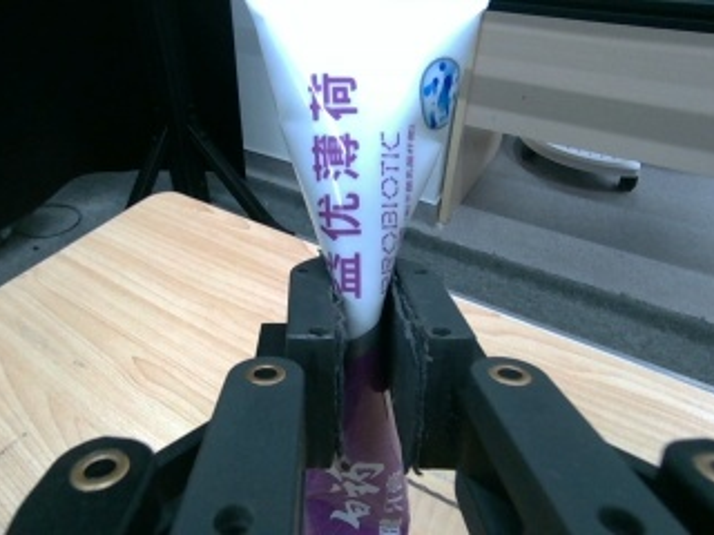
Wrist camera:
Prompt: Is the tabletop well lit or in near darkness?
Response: Well lit

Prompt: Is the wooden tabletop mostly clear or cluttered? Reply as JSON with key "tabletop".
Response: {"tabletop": "mostly clear"}

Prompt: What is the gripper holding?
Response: A white and purple squeeze tube

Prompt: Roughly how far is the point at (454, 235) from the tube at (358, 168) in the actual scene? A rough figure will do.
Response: 1399 mm.

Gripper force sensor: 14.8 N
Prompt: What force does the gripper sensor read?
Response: The gripper force sensor reads 14.8 N.

